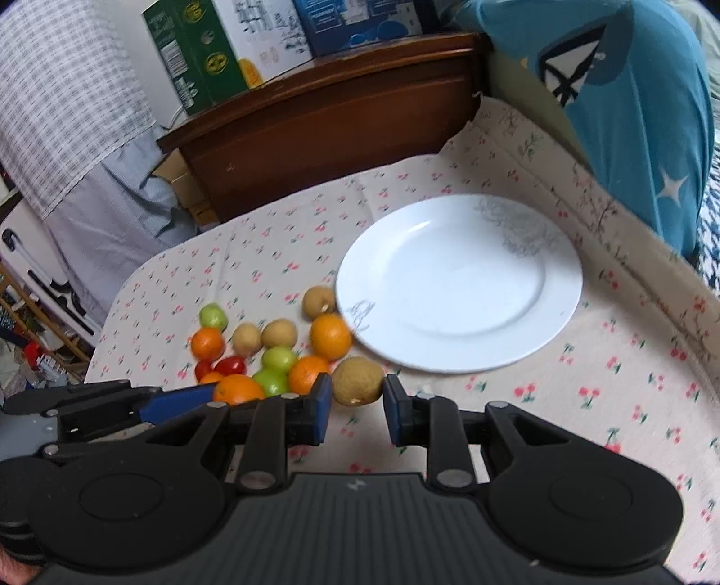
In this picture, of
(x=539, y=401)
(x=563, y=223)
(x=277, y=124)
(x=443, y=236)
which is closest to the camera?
(x=539, y=401)

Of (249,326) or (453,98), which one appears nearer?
(249,326)

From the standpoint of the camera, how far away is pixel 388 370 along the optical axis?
0.234m

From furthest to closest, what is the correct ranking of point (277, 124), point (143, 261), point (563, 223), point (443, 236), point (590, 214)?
point (143, 261)
point (277, 124)
point (443, 236)
point (563, 223)
point (590, 214)

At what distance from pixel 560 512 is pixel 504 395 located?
6.42 inches

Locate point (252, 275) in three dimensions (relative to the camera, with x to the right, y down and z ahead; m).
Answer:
(-0.115, -0.030, 0.361)

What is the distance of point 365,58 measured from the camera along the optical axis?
1.085 ft

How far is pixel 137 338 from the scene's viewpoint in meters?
0.355

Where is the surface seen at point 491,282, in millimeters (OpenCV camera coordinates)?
(107, -16, 250)

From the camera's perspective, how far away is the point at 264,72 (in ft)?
1.274

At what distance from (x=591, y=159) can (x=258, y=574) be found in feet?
0.901

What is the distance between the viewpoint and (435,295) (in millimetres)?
262

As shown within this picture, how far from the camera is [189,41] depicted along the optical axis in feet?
0.989

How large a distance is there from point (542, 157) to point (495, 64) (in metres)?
0.170

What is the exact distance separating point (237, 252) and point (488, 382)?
330 millimetres

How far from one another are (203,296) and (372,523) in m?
0.370

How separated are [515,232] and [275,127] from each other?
13.59 inches

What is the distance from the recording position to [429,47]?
314mm

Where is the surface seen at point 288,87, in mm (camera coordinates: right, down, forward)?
(-86, -275, 360)

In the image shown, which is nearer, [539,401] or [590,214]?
[539,401]

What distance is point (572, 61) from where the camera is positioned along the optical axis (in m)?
0.157

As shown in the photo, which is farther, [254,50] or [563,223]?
[254,50]

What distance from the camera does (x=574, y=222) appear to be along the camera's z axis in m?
0.235
